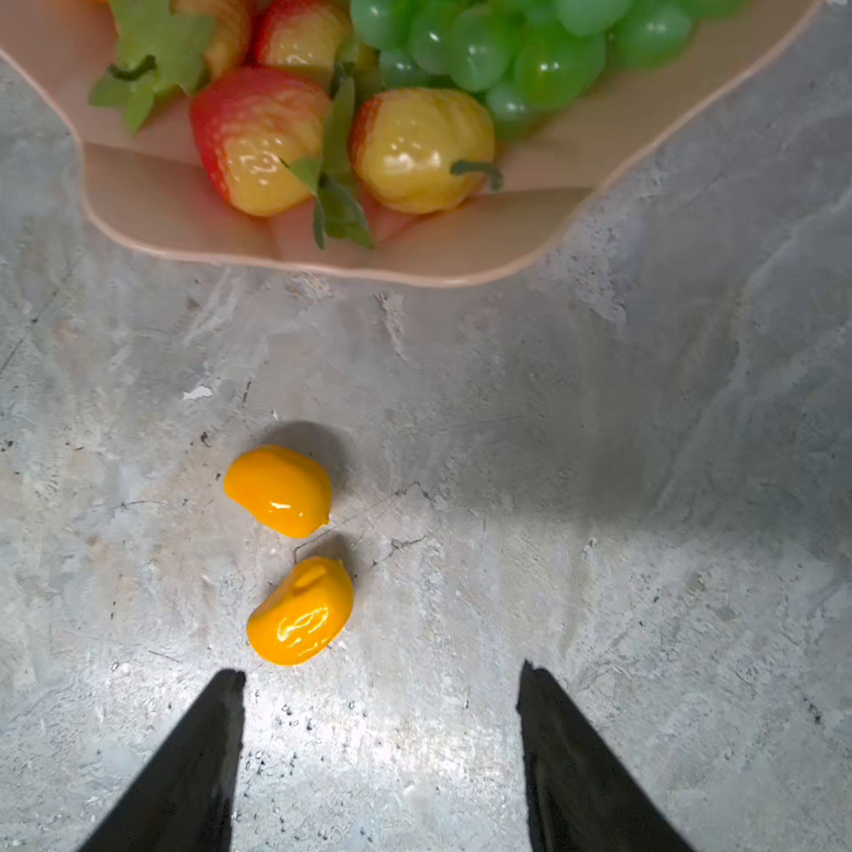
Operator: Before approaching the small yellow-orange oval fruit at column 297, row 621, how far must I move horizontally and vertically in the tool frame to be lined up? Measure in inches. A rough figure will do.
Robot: 1 in left; 2 in down
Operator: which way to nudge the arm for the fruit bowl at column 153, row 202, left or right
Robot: Left
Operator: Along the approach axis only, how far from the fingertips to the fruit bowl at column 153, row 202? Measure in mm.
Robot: Around 95 mm
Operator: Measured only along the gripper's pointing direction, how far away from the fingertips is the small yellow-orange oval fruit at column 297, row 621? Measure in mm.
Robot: Around 63 mm
